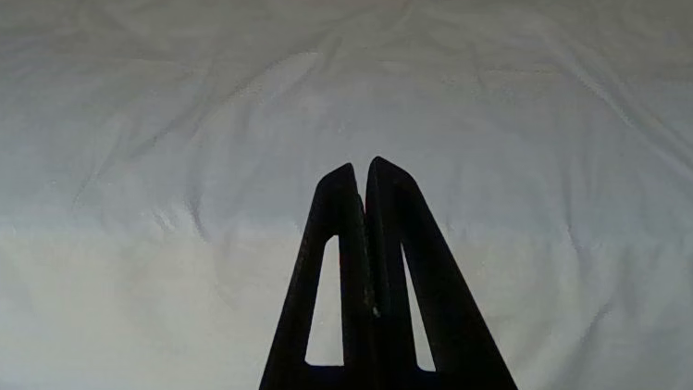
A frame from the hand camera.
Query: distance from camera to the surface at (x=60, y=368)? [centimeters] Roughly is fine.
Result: 45
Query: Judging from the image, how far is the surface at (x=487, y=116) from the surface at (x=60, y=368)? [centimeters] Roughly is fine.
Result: 37
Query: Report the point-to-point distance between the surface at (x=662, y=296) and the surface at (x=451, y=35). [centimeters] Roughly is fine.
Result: 25
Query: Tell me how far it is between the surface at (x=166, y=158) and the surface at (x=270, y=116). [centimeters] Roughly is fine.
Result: 8
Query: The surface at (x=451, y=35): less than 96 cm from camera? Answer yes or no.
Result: Yes.
